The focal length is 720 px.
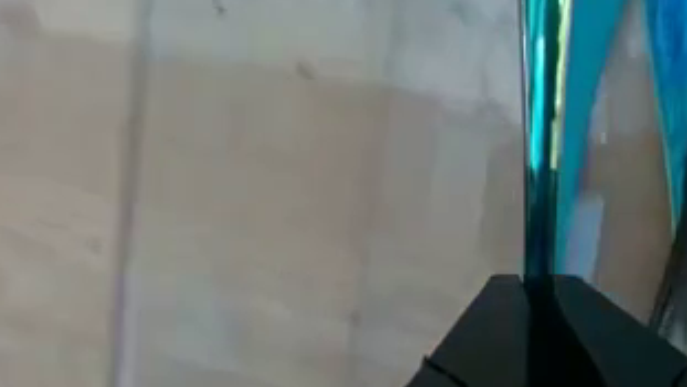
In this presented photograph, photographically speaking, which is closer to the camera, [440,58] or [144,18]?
[440,58]

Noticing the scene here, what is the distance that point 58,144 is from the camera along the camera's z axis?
24.4 cm

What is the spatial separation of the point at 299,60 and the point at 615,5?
8.8 cm

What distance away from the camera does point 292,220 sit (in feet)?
0.699

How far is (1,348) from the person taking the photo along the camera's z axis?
0.266 m

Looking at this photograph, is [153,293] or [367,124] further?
[153,293]

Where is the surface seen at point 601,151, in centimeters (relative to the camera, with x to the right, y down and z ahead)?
(6.6, -1.1, 17.3)

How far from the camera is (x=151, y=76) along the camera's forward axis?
226mm

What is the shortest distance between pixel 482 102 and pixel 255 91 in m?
0.068

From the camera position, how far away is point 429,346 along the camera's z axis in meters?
0.200

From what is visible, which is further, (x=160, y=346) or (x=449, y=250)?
(x=160, y=346)

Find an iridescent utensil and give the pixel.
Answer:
(540, 1)

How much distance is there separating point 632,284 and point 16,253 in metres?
0.199

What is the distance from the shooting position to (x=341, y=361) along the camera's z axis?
0.697 feet

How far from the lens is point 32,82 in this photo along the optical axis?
0.245 meters

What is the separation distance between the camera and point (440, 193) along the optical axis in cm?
19.3

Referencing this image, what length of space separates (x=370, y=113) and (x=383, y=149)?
0.010m

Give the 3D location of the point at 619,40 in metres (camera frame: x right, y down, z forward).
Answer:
(0.068, -0.038, 0.168)
